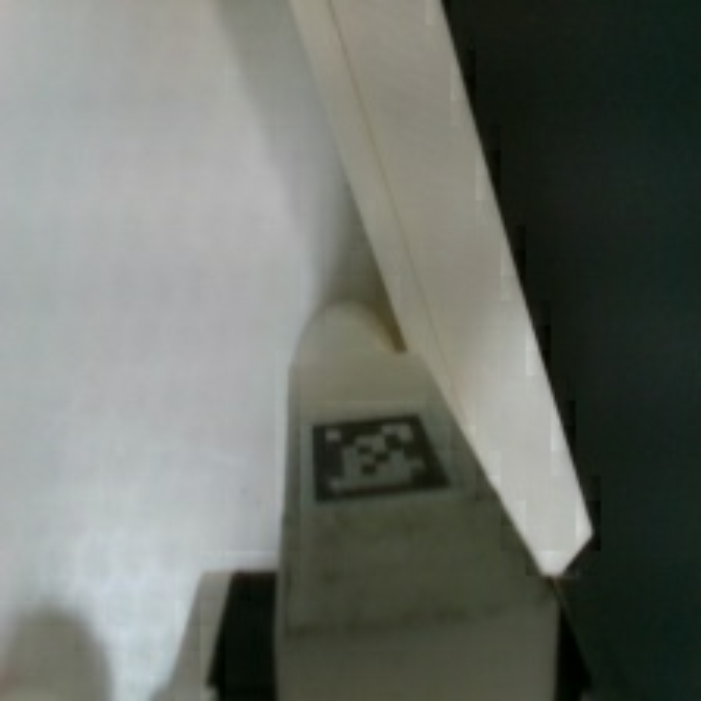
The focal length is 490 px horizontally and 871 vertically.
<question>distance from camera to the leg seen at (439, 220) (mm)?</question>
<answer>114</answer>
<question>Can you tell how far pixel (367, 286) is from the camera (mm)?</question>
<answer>141</answer>
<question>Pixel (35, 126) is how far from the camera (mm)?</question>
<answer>125</answer>
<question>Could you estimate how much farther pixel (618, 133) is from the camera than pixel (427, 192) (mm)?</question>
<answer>31</answer>
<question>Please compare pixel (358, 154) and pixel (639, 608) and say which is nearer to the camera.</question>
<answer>pixel (358, 154)</answer>
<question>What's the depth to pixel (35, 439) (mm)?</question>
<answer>138</answer>
